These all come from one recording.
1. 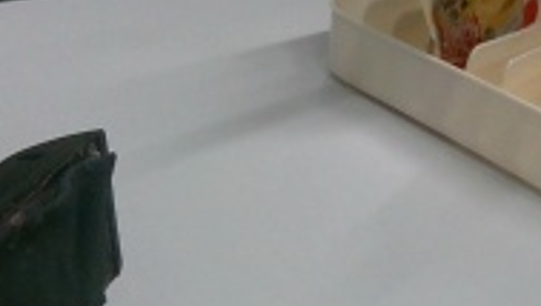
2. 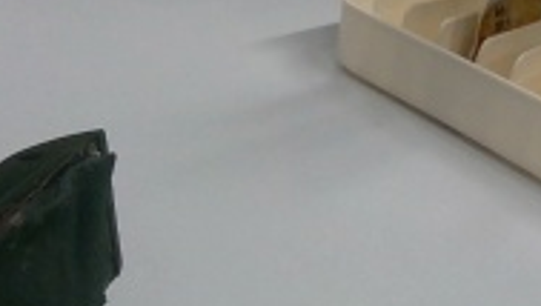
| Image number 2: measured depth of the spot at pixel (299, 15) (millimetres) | 501 |
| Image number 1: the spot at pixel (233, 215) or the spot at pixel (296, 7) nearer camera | spot at pixel (233, 215) |
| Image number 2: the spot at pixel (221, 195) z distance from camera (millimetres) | 299 |
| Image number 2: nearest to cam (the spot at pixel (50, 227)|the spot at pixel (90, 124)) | spot at pixel (50, 227) |
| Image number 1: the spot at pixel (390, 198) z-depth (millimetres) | 318 |
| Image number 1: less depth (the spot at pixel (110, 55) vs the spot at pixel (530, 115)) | spot at pixel (530, 115) |
